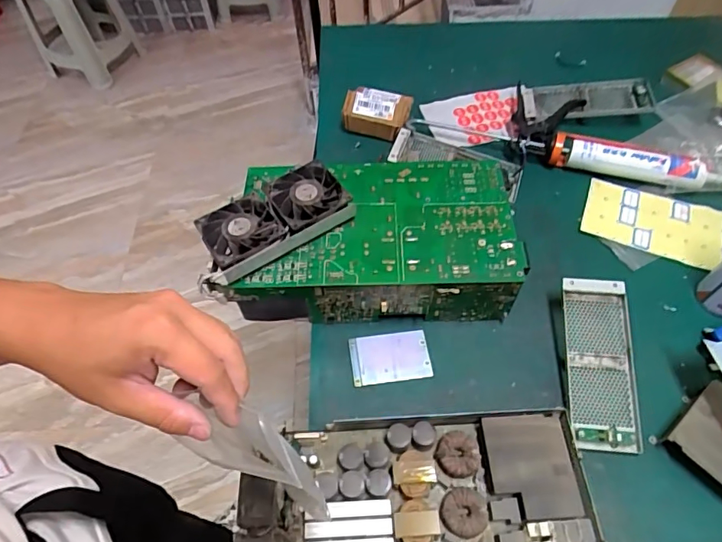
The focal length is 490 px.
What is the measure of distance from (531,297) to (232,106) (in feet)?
5.961

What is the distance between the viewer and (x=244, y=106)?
2.139 meters

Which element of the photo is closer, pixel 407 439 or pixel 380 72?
pixel 407 439

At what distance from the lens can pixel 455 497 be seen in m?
0.559

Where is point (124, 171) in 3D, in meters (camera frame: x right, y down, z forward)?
(-0.949, -0.400, 1.953)

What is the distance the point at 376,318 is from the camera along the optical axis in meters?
0.709

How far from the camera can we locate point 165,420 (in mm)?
302

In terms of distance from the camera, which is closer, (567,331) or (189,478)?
(567,331)

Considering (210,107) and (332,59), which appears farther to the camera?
(210,107)

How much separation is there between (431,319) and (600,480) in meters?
0.286

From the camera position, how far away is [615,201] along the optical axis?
0.816m

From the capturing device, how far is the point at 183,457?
1352 millimetres

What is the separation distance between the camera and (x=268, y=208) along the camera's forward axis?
0.648 metres

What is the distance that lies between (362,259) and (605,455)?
385 mm

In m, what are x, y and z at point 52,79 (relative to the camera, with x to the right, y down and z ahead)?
(-1.412, -0.873, 2.227)

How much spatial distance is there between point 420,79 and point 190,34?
1.878 m

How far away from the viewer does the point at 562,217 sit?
0.802 metres

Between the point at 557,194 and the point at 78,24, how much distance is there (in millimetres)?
2025

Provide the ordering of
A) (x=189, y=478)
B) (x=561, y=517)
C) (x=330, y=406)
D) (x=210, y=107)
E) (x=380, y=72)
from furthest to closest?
(x=210, y=107) → (x=189, y=478) → (x=380, y=72) → (x=330, y=406) → (x=561, y=517)

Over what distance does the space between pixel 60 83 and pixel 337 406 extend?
2324 millimetres

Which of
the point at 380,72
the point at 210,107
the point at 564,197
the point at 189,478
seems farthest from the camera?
the point at 210,107

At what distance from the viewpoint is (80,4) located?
2.215m

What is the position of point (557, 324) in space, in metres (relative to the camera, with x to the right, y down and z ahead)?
(0.279, 0.077, 0.694)
